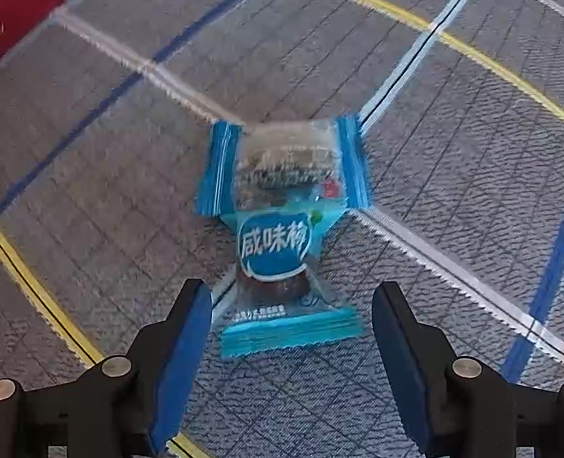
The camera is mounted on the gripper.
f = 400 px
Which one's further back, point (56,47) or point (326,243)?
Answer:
point (56,47)
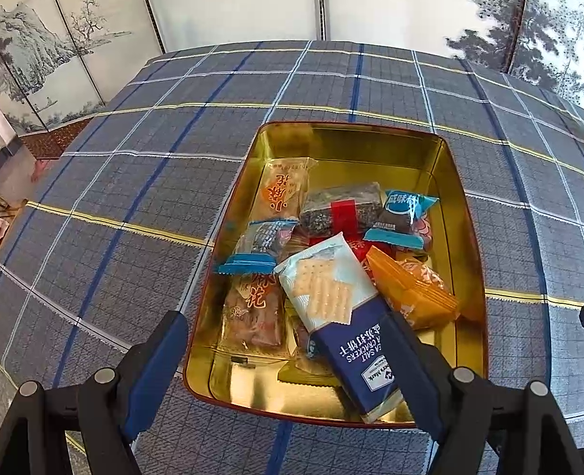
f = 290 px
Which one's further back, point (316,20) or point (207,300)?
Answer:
point (316,20)
